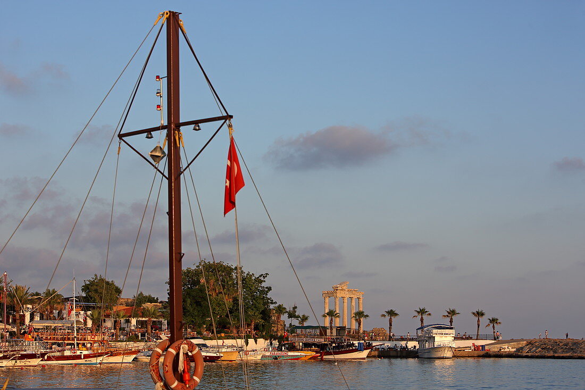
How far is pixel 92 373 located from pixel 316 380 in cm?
2404

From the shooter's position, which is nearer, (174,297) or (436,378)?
(174,297)

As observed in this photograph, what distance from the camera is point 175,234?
17.2m

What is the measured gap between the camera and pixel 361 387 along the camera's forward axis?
201 ft

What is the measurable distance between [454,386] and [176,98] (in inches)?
2201

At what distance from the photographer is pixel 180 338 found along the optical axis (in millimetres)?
16969

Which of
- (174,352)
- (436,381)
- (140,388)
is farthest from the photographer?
(436,381)

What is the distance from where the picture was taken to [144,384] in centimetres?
5700

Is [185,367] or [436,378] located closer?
[185,367]

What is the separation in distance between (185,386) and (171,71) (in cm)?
834

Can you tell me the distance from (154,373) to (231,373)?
61335 millimetres

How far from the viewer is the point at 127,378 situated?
211 ft

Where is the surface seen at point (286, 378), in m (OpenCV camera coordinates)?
(-0.64, 19.24, 69.56)

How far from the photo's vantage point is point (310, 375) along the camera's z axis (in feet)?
241

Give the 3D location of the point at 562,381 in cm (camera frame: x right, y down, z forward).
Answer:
(3007, 2080, 7369)

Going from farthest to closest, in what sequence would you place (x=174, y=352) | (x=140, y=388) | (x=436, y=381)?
(x=436, y=381)
(x=140, y=388)
(x=174, y=352)

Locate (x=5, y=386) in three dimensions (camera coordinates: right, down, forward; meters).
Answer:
(-7.14, 4.75, 16.42)

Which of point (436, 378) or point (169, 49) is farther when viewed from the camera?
point (436, 378)

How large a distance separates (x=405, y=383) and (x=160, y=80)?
2218 inches

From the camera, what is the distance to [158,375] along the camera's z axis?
645 inches

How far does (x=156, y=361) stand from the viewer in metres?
16.5

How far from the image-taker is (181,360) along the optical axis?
53.4ft

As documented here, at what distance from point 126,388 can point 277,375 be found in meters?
23.8
